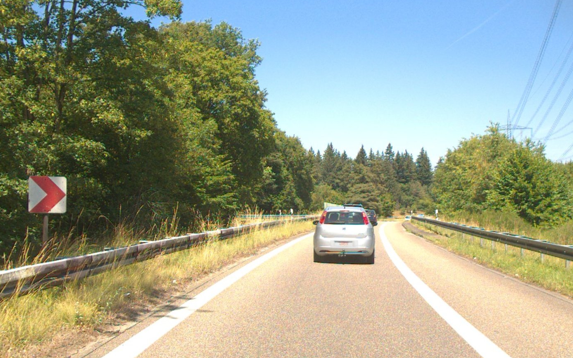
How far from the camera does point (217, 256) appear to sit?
1588 centimetres

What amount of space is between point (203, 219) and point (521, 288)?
25505 mm

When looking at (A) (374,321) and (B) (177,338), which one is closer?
(B) (177,338)

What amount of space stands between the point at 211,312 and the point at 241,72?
3328 cm

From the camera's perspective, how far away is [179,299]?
10521 millimetres

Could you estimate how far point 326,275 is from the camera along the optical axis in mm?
14723

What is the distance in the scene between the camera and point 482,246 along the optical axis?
23.2 meters

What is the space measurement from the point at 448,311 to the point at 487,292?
2605 millimetres

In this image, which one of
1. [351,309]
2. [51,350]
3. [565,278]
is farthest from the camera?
[565,278]

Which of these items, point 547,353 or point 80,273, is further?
point 80,273

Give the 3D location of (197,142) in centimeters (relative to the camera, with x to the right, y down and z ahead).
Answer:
(-411, -160, 3094)

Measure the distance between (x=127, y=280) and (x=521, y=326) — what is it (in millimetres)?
5615

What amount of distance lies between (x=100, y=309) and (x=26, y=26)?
1021cm

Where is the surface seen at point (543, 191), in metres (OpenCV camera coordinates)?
(20.57, 0.96, 52.86)

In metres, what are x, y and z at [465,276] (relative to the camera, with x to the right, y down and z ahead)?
(4.10, 2.12, 15.08)

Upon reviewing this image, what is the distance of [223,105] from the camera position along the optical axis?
39905mm

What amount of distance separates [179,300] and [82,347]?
3.57m

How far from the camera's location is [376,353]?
694 cm

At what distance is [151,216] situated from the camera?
28.8 meters

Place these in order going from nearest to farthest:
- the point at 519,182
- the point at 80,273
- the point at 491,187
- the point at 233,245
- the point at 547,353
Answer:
the point at 547,353
the point at 80,273
the point at 233,245
the point at 519,182
the point at 491,187

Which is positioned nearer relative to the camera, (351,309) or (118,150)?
(351,309)

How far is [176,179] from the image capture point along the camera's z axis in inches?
1215

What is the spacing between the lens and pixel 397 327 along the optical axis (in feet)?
28.1
